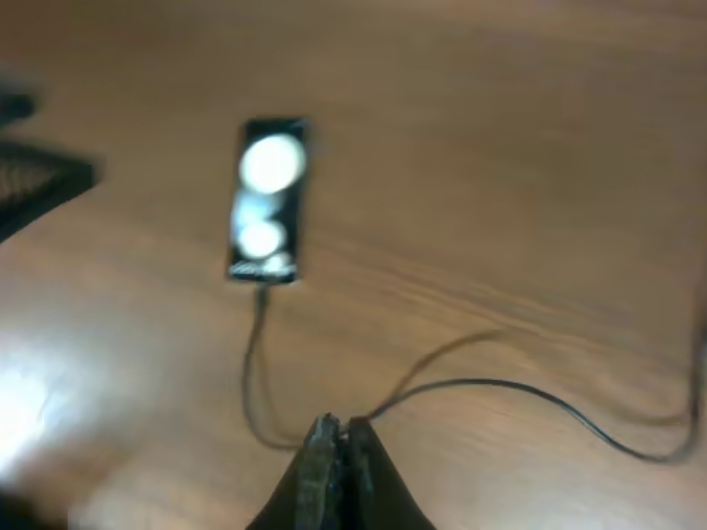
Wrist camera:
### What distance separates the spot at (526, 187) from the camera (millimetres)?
Seen from the camera, the spot at (526, 187) lies at a depth of 429mm.

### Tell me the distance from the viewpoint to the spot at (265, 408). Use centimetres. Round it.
The z-distance from the camera to the spot at (265, 408) is 45cm.

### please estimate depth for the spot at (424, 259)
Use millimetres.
The camera sees the spot at (424, 259) at a depth of 437mm.

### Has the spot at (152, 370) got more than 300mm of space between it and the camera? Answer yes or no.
Yes

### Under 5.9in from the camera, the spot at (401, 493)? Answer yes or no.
Yes

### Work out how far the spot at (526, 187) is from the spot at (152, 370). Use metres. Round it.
The Euclidean distance from the spot at (526, 187) to the spot at (152, 370) measures 0.40m.

